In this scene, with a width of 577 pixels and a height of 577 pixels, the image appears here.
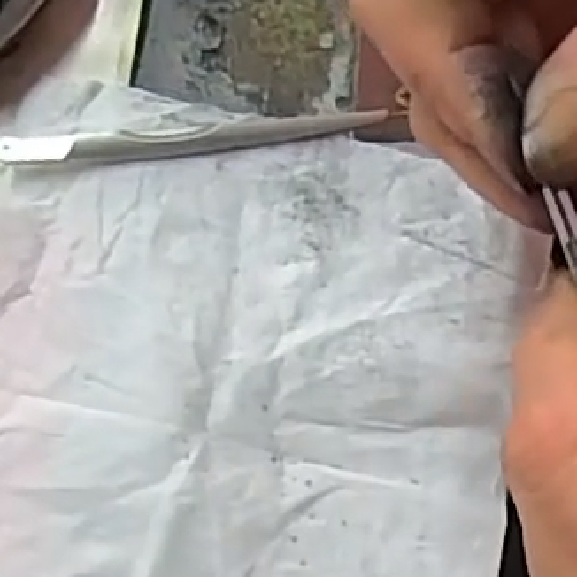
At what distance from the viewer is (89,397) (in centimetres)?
24.8

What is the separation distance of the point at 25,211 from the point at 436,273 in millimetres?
109

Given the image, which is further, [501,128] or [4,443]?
[4,443]

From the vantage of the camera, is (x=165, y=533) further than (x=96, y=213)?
No

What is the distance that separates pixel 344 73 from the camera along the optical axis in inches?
11.42

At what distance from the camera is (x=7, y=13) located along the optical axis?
276 millimetres

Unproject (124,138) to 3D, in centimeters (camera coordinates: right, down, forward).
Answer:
(-4.3, -3.9, 26.7)

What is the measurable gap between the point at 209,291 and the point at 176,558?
0.217 ft

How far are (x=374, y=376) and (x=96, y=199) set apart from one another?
87 millimetres

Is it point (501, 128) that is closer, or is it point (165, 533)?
point (501, 128)

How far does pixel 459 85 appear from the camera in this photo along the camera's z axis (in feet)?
0.568

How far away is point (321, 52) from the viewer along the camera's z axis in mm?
293

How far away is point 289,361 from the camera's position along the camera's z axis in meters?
0.249

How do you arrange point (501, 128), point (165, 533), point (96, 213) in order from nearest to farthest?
point (501, 128) → point (165, 533) → point (96, 213)

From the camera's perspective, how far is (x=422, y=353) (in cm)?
24.8

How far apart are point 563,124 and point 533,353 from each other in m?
0.038

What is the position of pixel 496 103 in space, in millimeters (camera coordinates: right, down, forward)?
(35, -31, 172)

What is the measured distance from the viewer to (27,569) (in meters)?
0.236

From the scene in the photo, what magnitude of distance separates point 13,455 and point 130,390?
0.107ft

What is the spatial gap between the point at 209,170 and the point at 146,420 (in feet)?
0.228

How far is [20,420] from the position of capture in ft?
0.809

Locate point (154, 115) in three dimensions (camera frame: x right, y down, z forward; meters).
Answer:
(-0.036, -0.047, 0.273)

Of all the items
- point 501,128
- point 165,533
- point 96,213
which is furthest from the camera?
point 96,213
